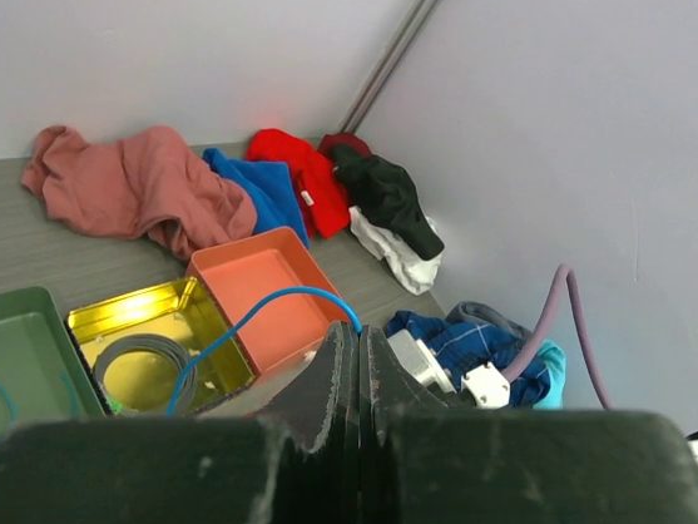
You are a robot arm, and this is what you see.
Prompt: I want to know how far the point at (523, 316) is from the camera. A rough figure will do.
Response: 35 inches

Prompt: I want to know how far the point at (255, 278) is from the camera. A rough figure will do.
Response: 31 inches

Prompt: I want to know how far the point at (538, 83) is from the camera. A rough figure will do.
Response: 31 inches

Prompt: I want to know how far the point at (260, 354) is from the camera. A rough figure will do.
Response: 28 inches

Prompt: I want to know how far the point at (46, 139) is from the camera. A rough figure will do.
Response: 27 inches

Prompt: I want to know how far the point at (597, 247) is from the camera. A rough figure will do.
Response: 30 inches

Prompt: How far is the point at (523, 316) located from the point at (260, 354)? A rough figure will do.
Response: 19 inches

